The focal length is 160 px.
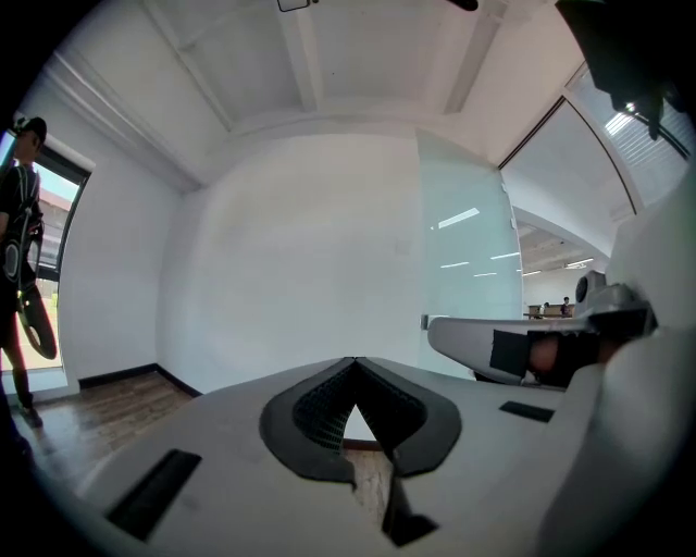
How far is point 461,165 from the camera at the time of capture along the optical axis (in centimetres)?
94.2

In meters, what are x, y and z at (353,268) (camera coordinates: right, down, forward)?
(0.021, -0.062, 1.015)

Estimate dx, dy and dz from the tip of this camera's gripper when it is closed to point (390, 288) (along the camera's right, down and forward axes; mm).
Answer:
(241, 13, 889)

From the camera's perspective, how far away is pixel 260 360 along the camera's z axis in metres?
0.959

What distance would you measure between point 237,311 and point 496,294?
1.721 meters

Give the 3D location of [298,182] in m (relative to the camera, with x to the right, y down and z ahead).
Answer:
(-0.393, -0.724, 1.106)

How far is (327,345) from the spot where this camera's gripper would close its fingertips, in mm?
935

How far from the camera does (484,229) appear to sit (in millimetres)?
888

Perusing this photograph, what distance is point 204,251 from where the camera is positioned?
107.2cm

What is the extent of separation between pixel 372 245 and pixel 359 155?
773 mm

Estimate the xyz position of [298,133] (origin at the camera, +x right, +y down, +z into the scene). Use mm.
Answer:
(-481, -1338, 1187)

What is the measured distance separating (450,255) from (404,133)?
120.2cm

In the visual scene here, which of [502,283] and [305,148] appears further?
[305,148]

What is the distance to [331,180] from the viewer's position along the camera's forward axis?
109.7cm

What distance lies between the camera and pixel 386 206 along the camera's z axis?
1.058m

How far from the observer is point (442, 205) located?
905 millimetres

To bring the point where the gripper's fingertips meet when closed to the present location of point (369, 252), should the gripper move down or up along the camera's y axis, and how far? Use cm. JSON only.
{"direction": "up", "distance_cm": 21.3}

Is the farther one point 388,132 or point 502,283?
point 388,132

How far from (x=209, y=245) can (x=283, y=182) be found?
0.785 m

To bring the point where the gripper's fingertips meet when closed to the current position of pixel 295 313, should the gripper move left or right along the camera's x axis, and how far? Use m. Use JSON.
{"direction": "left", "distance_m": 0.356}

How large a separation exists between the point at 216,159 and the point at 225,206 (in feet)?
2.414

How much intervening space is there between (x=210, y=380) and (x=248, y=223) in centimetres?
128.7

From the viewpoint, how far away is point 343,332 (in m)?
0.965

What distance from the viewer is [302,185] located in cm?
110.1
